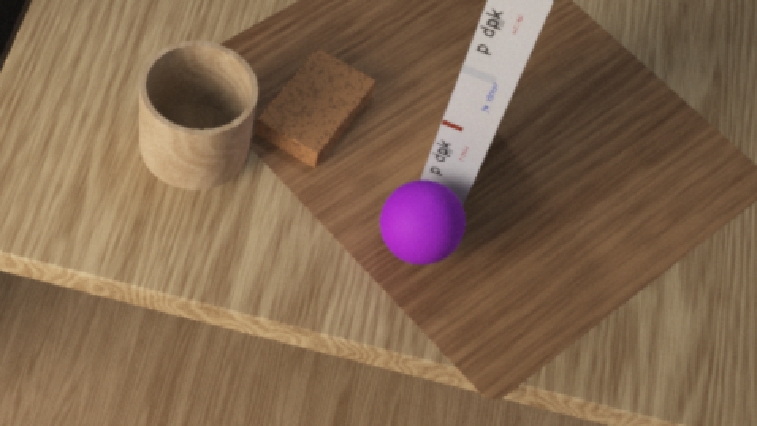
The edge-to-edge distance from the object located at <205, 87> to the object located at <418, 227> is 122 millimetres.
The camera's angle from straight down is 35 degrees.
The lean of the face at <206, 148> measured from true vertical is 0 degrees.
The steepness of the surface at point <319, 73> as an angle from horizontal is 0 degrees.
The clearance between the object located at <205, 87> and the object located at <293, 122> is 8 millimetres.
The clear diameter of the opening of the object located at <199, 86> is 83 millimetres.
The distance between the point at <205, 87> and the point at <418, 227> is 225 millimetres.
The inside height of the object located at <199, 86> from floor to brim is 73 millimetres.
